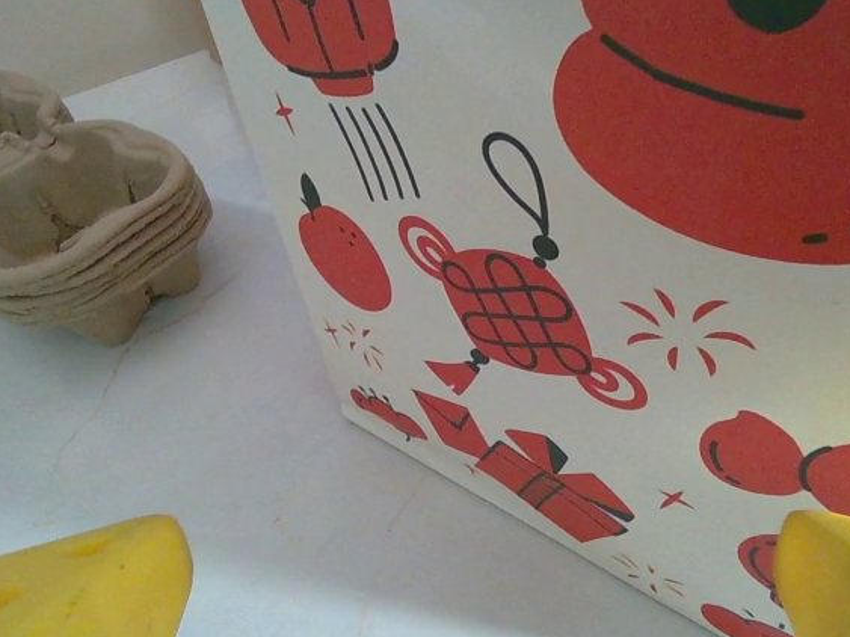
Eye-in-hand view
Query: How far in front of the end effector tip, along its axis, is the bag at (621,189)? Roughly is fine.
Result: 3cm
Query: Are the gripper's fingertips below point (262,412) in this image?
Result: yes
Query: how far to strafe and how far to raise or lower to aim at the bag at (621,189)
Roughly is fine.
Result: right 2cm; up 5cm
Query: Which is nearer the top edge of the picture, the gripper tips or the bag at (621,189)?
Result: the bag at (621,189)
